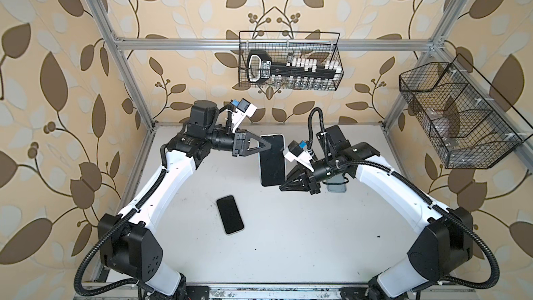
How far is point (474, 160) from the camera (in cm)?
66.1
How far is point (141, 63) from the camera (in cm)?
101.4
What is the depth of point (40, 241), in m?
0.646
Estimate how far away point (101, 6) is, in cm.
84.5
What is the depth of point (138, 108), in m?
1.161
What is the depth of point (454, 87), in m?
0.801
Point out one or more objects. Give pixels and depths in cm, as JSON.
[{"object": "black phone", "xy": [230, 216], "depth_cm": 92.0}, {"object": "black tool in basket", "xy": [260, 67], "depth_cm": 84.7}]
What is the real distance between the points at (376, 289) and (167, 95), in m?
1.060
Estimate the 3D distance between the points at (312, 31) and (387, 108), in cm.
55.5
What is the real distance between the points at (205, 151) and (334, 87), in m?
0.568
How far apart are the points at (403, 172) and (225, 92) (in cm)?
86.8
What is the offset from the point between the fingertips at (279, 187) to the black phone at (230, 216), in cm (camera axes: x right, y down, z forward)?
-15.8, 13.7, 20.2
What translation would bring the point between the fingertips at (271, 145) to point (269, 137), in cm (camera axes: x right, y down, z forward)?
-0.5, -2.4, 0.1
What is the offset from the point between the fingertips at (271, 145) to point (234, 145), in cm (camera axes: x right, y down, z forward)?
-9.3, -0.1, -4.8
